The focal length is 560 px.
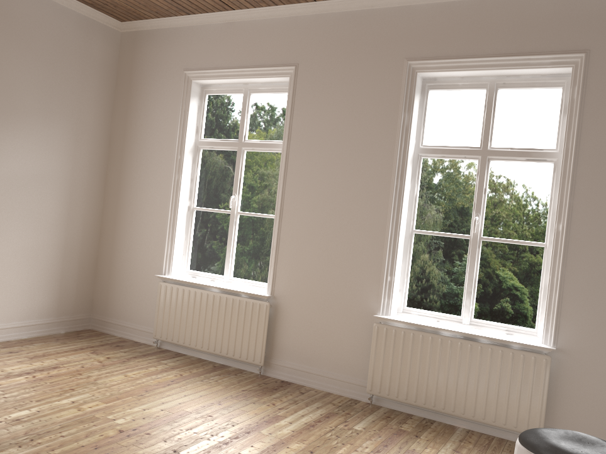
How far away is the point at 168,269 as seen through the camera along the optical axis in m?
5.25

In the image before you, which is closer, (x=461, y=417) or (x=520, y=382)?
(x=520, y=382)

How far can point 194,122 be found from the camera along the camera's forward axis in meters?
5.31

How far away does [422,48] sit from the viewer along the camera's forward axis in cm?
416

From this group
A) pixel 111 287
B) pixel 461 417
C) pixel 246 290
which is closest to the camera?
pixel 461 417

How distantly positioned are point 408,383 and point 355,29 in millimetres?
2738

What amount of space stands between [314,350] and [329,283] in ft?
1.81

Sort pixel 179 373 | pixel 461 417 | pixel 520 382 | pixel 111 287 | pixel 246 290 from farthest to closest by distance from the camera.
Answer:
pixel 111 287, pixel 246 290, pixel 179 373, pixel 461 417, pixel 520 382

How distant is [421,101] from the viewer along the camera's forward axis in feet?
14.2

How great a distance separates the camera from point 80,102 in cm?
530

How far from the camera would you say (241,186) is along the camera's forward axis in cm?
512

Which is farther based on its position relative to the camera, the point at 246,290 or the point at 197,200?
the point at 197,200

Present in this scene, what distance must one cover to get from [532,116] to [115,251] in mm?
3973

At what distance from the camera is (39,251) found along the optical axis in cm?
508

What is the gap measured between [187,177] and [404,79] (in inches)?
88.6

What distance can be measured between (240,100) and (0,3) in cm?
209

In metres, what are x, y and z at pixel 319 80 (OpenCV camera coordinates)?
(0.13, -1.19, 4.56)

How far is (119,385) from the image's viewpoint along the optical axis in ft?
13.1

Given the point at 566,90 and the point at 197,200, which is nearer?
the point at 566,90

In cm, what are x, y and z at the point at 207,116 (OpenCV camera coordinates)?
(-91, -106, 534)

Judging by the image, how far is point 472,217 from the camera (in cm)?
412

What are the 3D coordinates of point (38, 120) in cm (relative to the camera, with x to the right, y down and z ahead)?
(-234, -94, 494)

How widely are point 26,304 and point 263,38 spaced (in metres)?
3.17
